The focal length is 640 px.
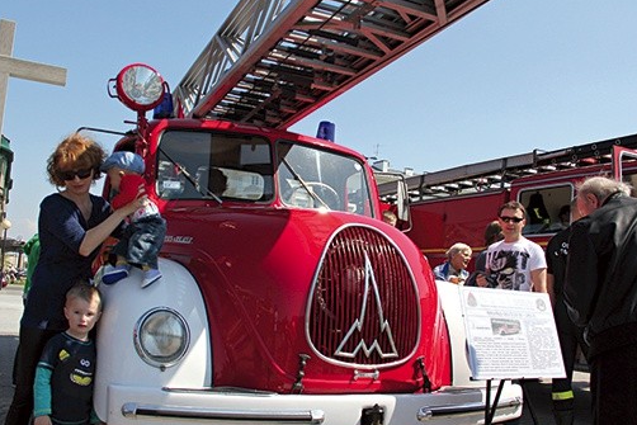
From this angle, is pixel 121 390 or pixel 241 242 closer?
pixel 121 390

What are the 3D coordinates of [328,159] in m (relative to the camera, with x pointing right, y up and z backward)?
(0.07, 0.41, -4.92)

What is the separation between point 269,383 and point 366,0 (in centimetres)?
360

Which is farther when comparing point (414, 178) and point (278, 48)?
point (414, 178)

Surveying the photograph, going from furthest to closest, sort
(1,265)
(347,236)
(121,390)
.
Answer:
(1,265), (347,236), (121,390)

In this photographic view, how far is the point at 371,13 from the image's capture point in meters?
5.73

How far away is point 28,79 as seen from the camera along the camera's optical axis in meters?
15.9

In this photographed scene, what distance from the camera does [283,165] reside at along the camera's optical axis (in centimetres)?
466

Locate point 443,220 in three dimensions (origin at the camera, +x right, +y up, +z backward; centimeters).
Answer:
(182, -11, -930)

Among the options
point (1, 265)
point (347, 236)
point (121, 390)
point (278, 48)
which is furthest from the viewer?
point (1, 265)

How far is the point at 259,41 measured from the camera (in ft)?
20.1

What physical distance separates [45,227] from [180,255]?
72cm

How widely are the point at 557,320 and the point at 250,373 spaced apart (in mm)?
3024

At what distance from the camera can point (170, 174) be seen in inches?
173

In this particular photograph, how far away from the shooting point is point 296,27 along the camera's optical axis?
5775mm

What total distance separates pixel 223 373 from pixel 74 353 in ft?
2.28

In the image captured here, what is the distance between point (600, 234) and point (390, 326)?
1.11 metres

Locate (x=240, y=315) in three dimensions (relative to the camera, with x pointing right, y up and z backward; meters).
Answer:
(-0.39, -0.51, -3.15)

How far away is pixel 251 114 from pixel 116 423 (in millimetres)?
5035

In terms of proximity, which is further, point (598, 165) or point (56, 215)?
point (598, 165)

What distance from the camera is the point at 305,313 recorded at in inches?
123

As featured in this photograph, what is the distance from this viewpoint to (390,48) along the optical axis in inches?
236

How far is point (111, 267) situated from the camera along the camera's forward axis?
3.26 metres
